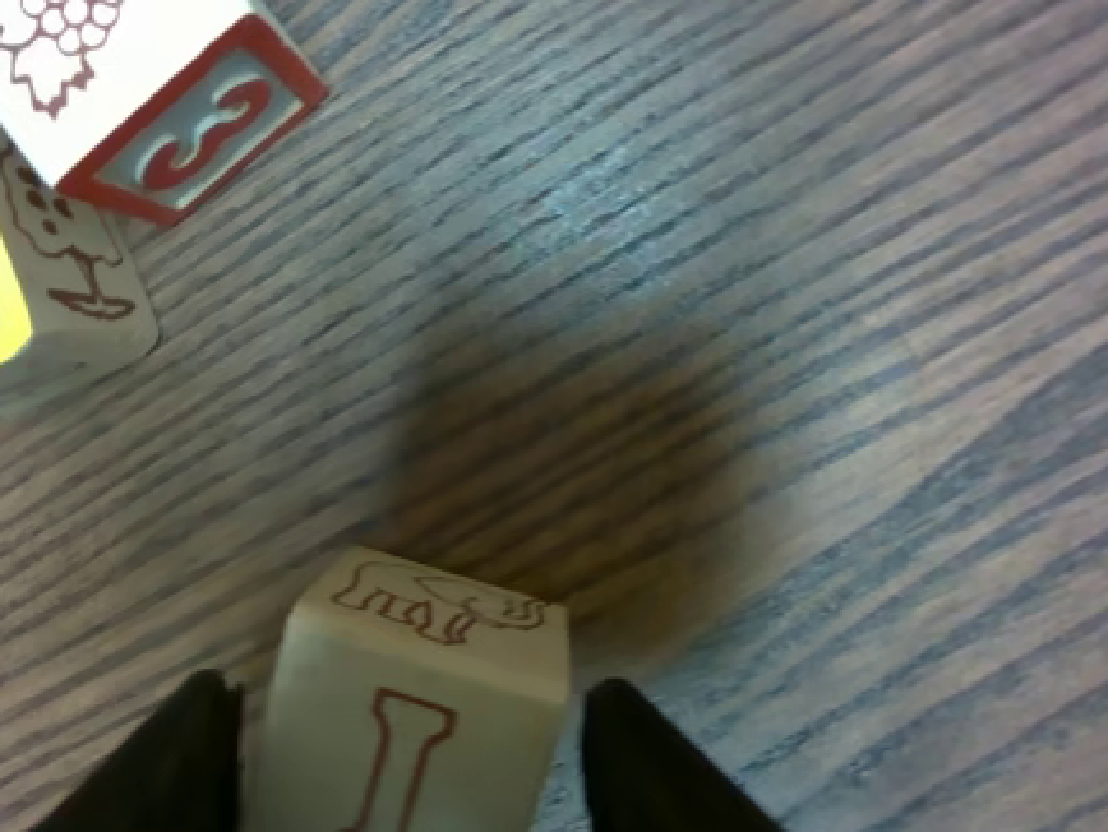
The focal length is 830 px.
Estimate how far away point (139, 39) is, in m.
0.087
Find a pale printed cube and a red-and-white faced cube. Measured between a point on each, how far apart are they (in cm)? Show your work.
Pale printed cube: at (422, 682), depth ~ 8.1 cm
Red-and-white faced cube: at (144, 77), depth ~ 8.7 cm
Offset in the image plane ~ 6.9 cm
Depth offset = 8.7 - 8.1 = 0.6 cm
Straight-line distance = sqrt(offset in the image plane**2 + depth offset**2) = sqrt(6.9**2 + 0.6**2) = 6.9 cm
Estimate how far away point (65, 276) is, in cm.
9.8
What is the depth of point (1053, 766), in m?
0.107
